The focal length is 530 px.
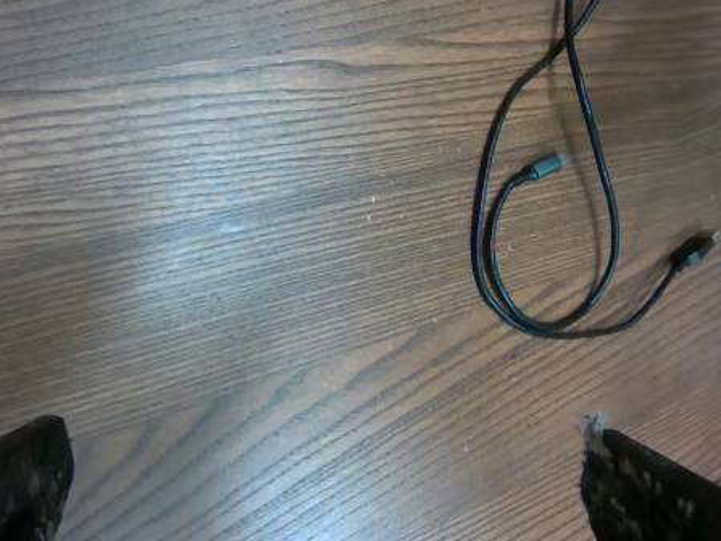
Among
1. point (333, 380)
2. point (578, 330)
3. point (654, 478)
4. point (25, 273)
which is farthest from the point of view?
point (578, 330)

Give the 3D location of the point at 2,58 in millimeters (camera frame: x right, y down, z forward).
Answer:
(-157, -93, 220)

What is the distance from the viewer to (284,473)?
280 millimetres

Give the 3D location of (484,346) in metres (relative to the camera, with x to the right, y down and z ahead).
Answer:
(0.077, 0.047, 0.329)

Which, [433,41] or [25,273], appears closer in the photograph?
[25,273]

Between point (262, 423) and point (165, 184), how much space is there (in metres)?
0.132

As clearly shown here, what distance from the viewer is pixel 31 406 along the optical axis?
230 mm

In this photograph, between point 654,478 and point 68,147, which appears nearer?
point 654,478

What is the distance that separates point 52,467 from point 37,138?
192 mm

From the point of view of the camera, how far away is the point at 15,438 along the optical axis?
7.9 centimetres

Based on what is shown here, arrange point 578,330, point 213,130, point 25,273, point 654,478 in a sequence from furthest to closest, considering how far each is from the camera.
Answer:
point 578,330 → point 213,130 → point 25,273 → point 654,478

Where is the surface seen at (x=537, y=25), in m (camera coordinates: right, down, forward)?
(0.113, -0.157, 0.336)

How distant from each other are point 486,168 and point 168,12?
0.641ft

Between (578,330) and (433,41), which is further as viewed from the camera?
(578,330)

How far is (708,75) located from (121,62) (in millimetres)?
412

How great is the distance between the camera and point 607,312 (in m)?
0.369

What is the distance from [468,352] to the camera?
32.4 centimetres

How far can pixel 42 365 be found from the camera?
231 millimetres

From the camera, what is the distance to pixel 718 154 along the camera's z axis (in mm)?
410

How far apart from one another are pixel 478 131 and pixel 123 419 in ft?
0.830

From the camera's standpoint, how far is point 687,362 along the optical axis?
0.404m

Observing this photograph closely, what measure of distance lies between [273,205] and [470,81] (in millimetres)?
144

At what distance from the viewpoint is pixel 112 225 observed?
24.1 cm
